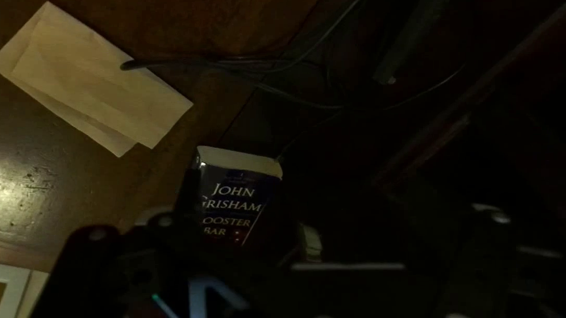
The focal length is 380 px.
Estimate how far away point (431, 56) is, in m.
0.417
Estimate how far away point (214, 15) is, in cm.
36.7
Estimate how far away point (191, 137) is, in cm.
47.0
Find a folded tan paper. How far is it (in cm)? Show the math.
Location: (93, 74)
Endpoints: (17, 33), (169, 130)
Size in pixels = √((169 − 17)² + (130 − 33)²) = 180 px
True size ≈ 18.2 cm
Distance from the camera = focal length × true size / size in pixels = 380 × 18.2 / 180 = 38.4 cm
